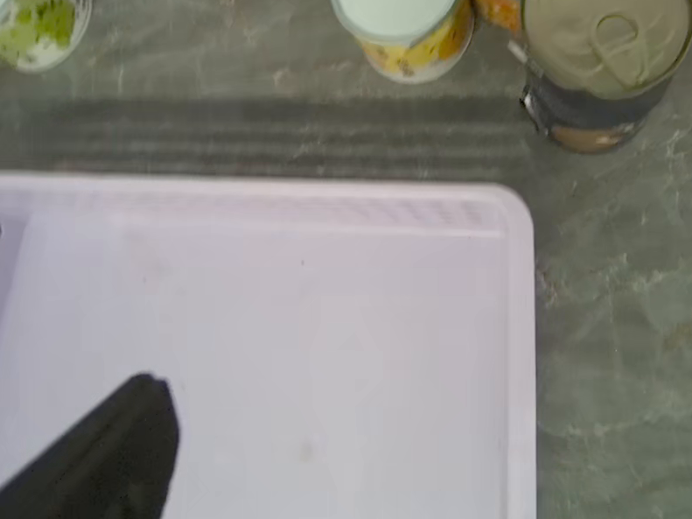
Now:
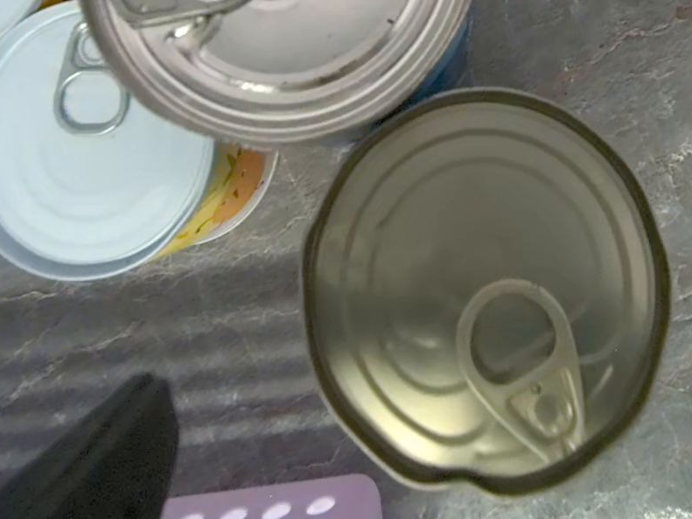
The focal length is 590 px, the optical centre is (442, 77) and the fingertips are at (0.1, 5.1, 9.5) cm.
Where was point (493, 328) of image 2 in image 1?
[606, 29]
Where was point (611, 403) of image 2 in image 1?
[663, 65]
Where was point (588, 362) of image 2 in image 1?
[653, 48]
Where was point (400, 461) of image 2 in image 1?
[558, 75]
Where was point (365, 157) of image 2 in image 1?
out of view
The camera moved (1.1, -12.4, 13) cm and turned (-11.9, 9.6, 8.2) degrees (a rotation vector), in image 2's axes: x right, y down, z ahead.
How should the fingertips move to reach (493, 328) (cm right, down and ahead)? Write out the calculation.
Same point in image 1: (606, 29)
Lens distortion: small
Without the rotation = (606, 29) rotated by (11.9, -9.6, -8.2) degrees = (491, -111)
Shift in y = -111 − 328 = -439 px
Pixels from centre = -111 − 77 = -188 px
Depth = (focal length × move down − pixels from centre × move ahead) ÷ shift = (590 × (-12.4) − (-188) × 13) ÷ (-439) = (-7316 − (-2444)) ÷ (-439) = -4872 ÷ (-439) = 11.1 cm
Right of the camera ≈ 1.0 cm
Down from the camera ≈ 4.4 cm
From the fingertips = (right, down, depth) − fingertips = (1.0, 4.4, 11.1) − (0.1, 5.1, 9.5) = (0.9, -0.7, 1.6) cm
Would the fingertips close on that exact spot? no
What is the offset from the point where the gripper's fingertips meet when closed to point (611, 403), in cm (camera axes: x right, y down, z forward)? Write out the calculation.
Same point in image 1: (663, 65)
Lens distortion: small
Without the rotation = (663, 65) rotated by (11.9, -9.6, -8.2) degrees = (548, -81)
Shift in y = -81 − 403 = -484 px
Pixels from centre = -81 − 77 = -158 px
Depth = (focal length × move down − pixels from centre × move ahead) ÷ shift = (590 × (-12.4) − (-158) × 13) ÷ (-484) = (-7316 − (-2054)) ÷ (-484) = -5262 ÷ (-484) = 10.9 cm
Right of the camera ≈ 3.1 cm
Down from the camera ≈ 5.6 cm
From the fingertips = (right, down, depth) − fingertips = (3.1, 5.6, 10.9) − (0.1, 5.1, 9.5) = (3.0, 0.5, 1.4) cm
Would the fingertips close on that exact spot? maybe
